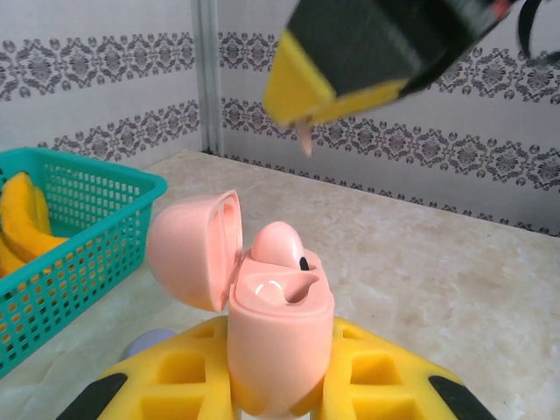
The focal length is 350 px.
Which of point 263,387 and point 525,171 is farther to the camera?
point 525,171

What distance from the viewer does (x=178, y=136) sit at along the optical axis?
741 millimetres

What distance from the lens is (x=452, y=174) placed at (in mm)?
609

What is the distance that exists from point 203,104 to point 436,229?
54.8 centimetres

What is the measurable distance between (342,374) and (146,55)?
0.682 meters

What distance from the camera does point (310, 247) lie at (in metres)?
0.466

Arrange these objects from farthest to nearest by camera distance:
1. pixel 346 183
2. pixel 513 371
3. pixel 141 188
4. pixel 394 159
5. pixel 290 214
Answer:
pixel 346 183 → pixel 394 159 → pixel 290 214 → pixel 141 188 → pixel 513 371

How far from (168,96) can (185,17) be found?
0.508ft

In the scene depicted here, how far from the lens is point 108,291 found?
38.0 centimetres

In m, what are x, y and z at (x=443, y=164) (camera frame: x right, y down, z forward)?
(0.301, -0.085, 0.610)

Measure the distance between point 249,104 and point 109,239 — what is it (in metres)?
0.493

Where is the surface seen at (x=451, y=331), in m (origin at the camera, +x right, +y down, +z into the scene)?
(0.181, 0.120, 0.347)

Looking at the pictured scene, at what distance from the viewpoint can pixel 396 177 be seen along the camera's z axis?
0.660 m

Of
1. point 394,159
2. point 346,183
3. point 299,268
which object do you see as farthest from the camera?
point 346,183

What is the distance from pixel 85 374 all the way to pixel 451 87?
0.622m

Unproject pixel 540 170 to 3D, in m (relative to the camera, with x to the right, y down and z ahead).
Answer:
(0.424, -0.068, 0.542)

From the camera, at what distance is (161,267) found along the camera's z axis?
0.065 meters

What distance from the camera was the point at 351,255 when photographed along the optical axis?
454mm

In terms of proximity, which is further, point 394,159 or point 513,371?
point 394,159

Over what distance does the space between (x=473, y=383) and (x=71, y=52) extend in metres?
0.642

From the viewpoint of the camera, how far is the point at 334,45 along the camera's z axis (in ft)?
0.441

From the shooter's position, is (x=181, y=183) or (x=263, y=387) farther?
(x=181, y=183)

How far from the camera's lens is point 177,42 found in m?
0.670
